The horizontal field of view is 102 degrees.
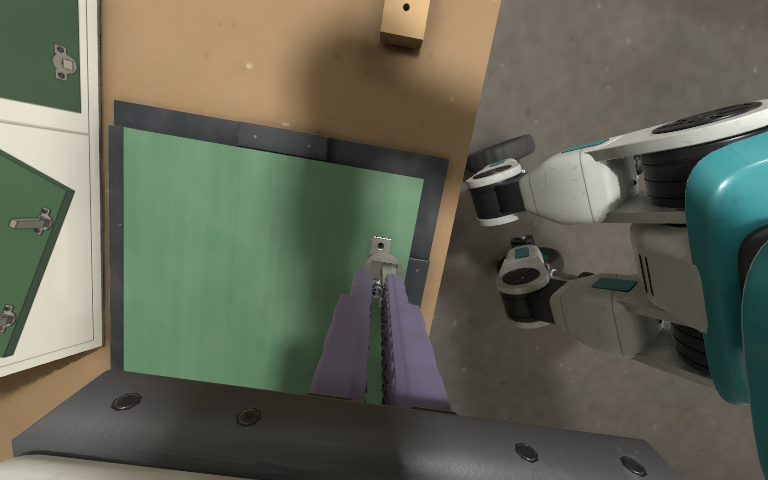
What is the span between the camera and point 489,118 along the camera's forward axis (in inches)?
41.97

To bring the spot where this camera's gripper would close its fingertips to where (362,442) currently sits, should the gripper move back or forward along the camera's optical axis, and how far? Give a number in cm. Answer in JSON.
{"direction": "back", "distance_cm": 14.4}

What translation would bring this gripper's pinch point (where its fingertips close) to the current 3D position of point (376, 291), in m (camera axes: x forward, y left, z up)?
(-0.003, 0.000, -0.001)

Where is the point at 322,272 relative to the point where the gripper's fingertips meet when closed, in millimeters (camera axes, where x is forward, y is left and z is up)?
(87, 53, 2)

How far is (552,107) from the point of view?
3.484 ft

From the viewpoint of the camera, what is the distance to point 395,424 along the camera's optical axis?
0.222ft

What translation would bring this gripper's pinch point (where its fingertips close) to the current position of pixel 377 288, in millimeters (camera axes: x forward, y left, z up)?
(-7, -1, 2)

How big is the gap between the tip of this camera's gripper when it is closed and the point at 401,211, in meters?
0.10

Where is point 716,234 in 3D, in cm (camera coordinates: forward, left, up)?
(32.6, -34.9, 0.6)

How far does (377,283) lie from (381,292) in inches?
0.42

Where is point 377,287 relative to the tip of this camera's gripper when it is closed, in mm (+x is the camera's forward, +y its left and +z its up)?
(-7, -1, 2)

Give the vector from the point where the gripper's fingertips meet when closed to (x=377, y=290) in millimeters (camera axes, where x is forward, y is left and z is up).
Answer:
(-3, -1, 0)

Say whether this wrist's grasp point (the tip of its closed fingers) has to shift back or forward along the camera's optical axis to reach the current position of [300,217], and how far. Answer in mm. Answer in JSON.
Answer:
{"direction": "forward", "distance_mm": 76}

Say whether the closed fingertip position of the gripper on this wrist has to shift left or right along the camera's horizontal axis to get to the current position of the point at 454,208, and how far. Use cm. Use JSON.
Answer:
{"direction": "right", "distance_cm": 7.4}

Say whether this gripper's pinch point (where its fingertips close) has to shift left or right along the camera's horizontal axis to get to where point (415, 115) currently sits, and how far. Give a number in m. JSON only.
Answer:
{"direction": "right", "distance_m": 0.034}

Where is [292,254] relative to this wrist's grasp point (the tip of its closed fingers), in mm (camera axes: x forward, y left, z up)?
(83, 80, 19)

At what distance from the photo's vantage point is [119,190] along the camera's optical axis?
284 millimetres

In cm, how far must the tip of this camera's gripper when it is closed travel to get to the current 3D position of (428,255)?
11.6
